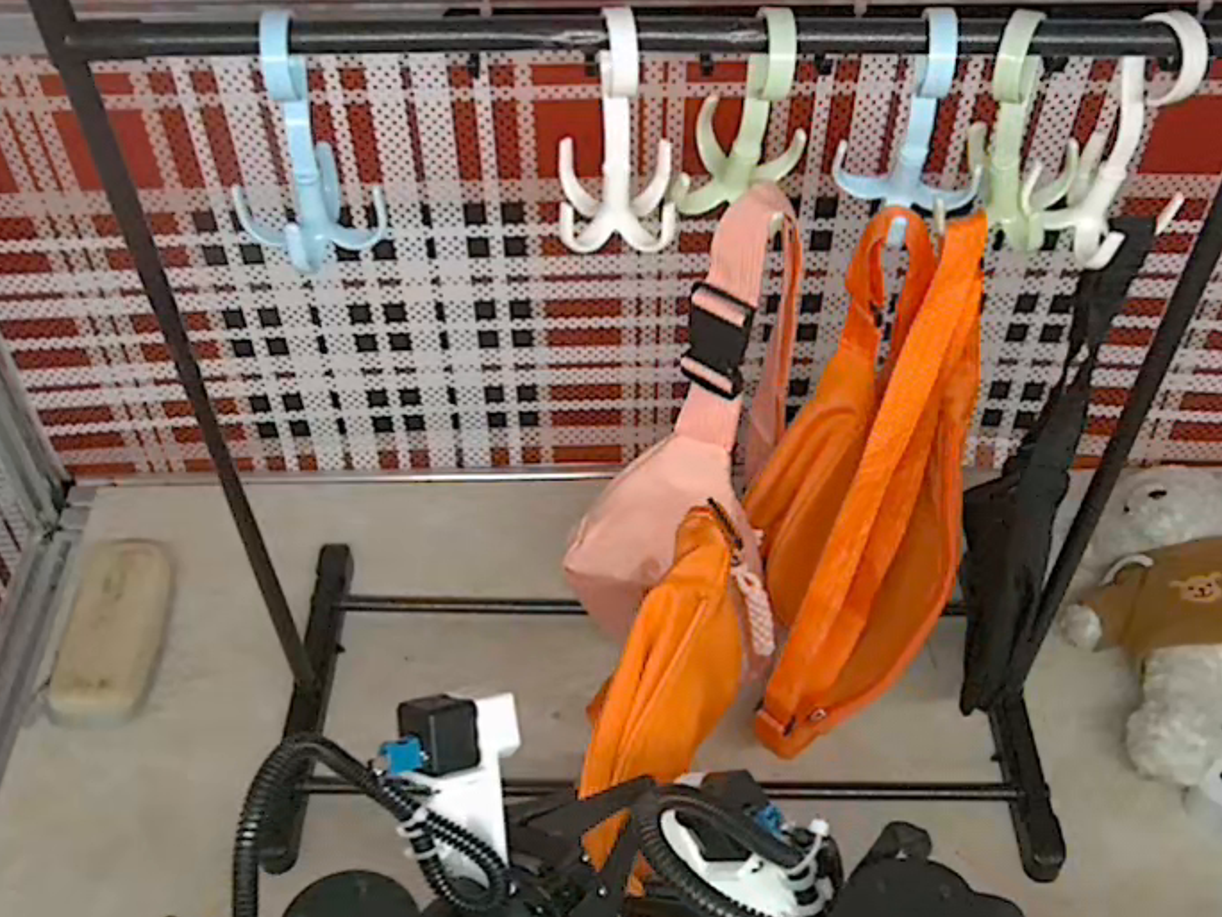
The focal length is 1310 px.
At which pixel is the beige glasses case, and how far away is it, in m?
(117, 621), 1.089 m
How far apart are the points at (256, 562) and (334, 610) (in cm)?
17.0
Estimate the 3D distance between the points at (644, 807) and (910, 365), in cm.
31.1
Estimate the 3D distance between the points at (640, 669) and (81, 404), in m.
0.775
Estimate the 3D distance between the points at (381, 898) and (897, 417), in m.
0.447
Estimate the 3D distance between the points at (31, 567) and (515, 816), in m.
0.808
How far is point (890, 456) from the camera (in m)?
0.813
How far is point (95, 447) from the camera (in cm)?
125.5
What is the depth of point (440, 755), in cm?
57.4
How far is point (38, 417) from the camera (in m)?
1.216
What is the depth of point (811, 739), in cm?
97.0
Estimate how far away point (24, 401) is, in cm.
119.3
